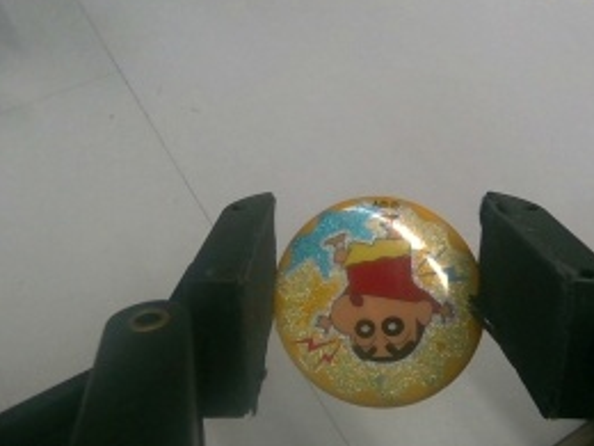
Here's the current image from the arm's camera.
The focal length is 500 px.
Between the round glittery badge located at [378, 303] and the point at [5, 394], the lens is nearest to the round glittery badge located at [378, 303].
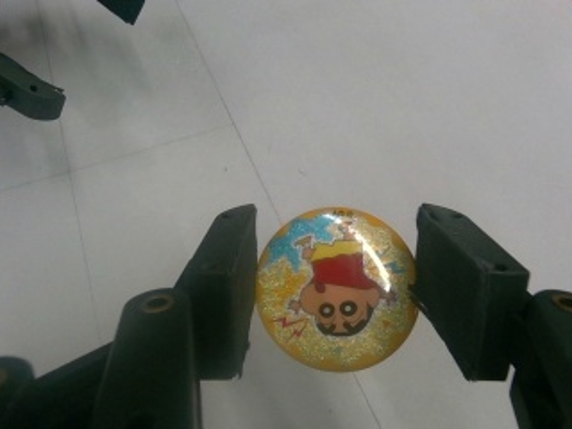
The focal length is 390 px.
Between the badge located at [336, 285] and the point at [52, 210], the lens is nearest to the badge located at [336, 285].
